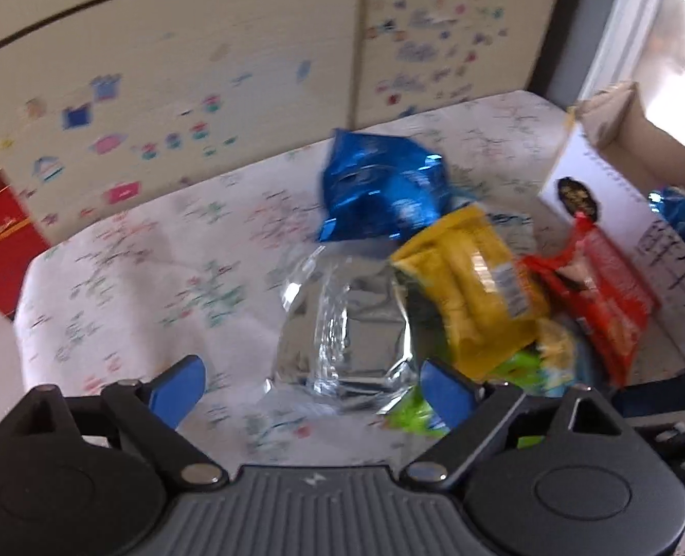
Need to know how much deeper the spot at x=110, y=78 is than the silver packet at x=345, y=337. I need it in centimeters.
Measured from the camera, the spot at x=110, y=78 sits behind the silver packet at x=345, y=337 by 3.0 centimetres.
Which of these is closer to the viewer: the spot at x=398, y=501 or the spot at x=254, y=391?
Between the spot at x=254, y=391 and the spot at x=398, y=501, the nearer to the camera turns out to be the spot at x=398, y=501.
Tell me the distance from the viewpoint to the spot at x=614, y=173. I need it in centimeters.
From where the picture was taken, the spot at x=614, y=173 is about 20.1 centimetres away.
